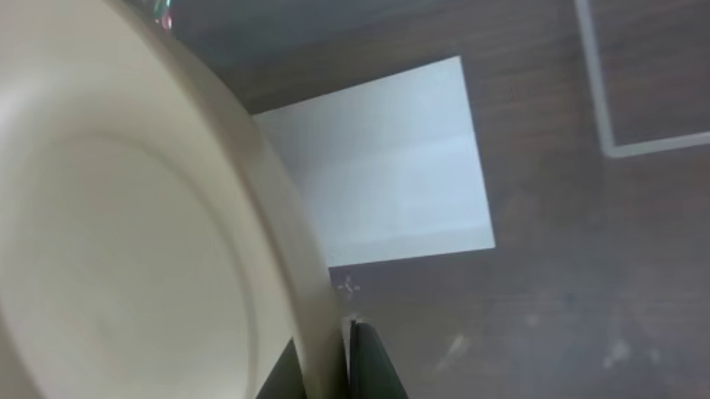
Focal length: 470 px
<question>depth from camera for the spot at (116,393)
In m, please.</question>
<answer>roughly 0.148 m</answer>
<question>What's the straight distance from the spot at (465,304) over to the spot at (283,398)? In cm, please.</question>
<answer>roughly 12.5 cm</answer>
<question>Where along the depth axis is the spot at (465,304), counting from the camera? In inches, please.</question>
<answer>roughly 7.1 in</answer>
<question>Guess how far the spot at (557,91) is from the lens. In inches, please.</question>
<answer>roughly 6.5 in</answer>
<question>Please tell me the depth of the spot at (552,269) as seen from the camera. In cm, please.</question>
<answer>roughly 16.9 cm</answer>
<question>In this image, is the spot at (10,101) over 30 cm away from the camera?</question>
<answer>no</answer>
